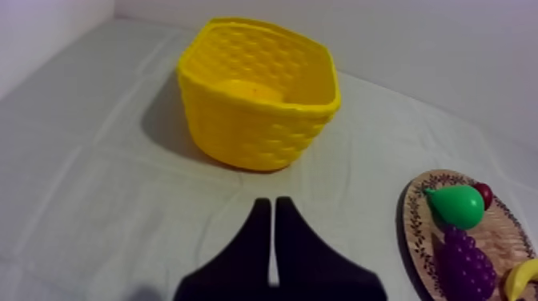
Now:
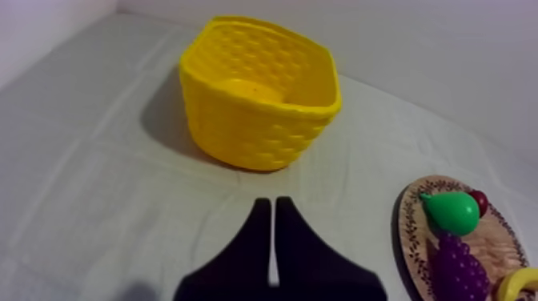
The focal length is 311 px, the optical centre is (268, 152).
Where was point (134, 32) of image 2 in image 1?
[132, 37]
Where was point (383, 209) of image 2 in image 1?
[387, 205]
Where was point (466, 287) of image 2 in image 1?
[473, 281]
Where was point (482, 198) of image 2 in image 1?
[486, 190]
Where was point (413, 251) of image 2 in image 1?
[419, 246]
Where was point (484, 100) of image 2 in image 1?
[485, 92]
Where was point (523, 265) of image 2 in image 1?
[530, 256]
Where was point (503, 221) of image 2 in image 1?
[509, 213]
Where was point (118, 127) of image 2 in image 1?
[119, 132]
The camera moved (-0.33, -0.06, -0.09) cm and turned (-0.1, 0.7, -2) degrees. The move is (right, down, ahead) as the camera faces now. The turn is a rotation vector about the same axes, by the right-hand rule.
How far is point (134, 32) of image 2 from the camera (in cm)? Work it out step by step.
In image 1: (132, 37)
Lens distortion: too large to triangulate
Depth by eye ≈ 58.9 cm
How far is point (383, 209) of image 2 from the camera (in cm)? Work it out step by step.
In image 1: (387, 205)
Lens distortion: too large to triangulate
Depth by eye ≈ 41.5 cm
